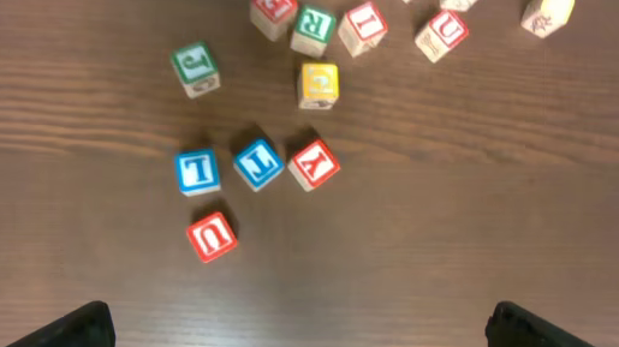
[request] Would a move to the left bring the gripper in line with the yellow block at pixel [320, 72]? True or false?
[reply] false
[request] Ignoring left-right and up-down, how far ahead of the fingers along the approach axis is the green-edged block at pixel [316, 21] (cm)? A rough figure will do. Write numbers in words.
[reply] thirty centimetres
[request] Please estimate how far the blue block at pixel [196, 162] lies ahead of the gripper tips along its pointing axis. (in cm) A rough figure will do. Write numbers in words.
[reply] twenty-one centimetres
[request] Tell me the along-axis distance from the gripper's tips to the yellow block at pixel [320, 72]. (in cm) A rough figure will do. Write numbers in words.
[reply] twenty-seven centimetres
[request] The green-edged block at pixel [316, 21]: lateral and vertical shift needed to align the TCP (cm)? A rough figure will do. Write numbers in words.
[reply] right: two centimetres; up: five centimetres
